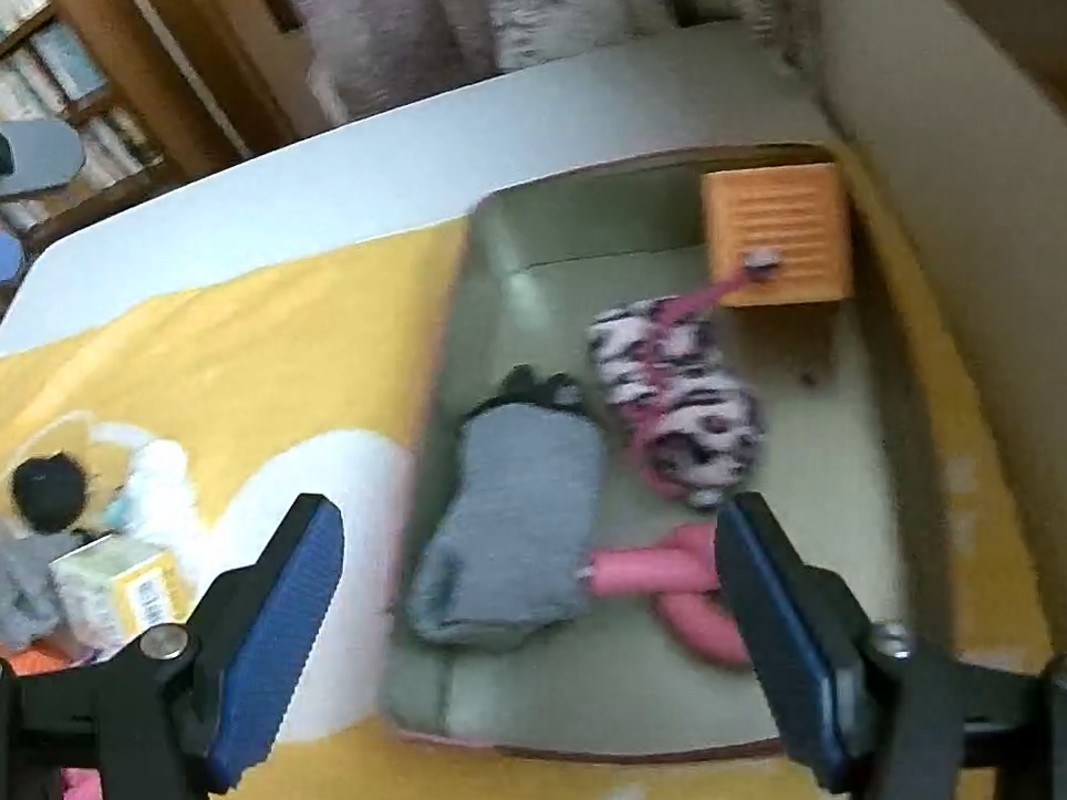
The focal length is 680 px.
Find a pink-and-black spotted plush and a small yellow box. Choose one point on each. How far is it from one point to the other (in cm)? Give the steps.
Pink-and-black spotted plush: at (680, 397), depth ≈ 24.5 cm
Small yellow box: at (121, 585), depth ≈ 25.1 cm
Offset across the image ≈ 25.6 cm
Depth offset = 25.1 - 24.5 = 0.6 cm
Straight-line distance = √(offset across the image² + depth offset²) = √(25.6² + 0.6²) = 25.6 cm
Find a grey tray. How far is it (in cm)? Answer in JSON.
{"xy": [907, 458], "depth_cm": 22.8}
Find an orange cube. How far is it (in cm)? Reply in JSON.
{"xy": [776, 234], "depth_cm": 24.2}
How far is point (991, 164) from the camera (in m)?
0.180
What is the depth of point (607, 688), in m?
0.217
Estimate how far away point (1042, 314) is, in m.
0.165
